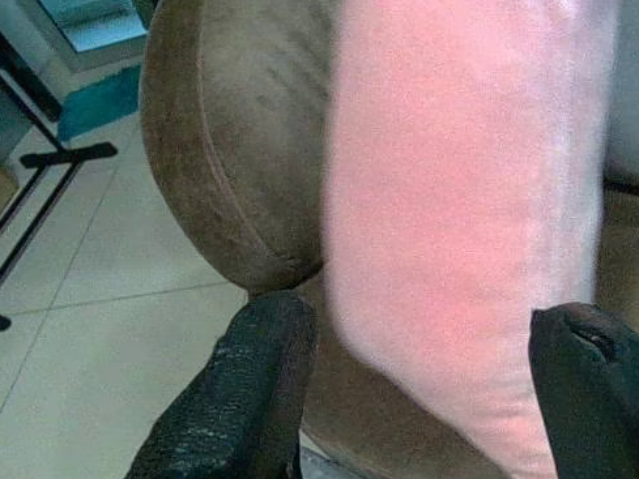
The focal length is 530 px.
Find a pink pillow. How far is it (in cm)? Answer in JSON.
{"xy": [473, 69], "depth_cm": 28.9}
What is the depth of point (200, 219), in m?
0.570
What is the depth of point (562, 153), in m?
0.305
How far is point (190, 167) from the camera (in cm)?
54.8
